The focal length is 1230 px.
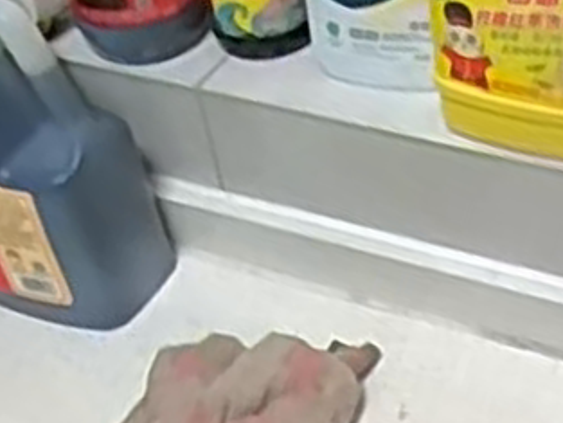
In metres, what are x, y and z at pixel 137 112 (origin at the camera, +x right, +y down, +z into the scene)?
(-0.094, -0.066, 0.850)

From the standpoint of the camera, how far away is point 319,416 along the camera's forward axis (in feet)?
2.42

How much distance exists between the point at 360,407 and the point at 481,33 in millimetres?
247

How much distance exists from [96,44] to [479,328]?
0.31m

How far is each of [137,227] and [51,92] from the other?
12.9 cm

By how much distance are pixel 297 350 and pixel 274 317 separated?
0.10 metres

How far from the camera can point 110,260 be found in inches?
33.42

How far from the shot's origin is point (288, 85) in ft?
2.66

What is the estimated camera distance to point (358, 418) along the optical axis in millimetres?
755

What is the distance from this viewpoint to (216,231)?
88.5 centimetres

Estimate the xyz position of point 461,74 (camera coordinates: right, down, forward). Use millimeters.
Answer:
(101, -77, 688)

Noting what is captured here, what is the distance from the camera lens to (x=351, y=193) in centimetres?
85.1

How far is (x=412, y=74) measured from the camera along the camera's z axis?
2.519ft

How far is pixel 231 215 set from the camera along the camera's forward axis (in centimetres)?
85.6

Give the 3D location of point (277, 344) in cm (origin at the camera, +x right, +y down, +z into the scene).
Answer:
(-0.2, 8.2, 76.3)

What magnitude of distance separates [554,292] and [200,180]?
0.26 meters

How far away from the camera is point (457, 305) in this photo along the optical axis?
31.08 inches
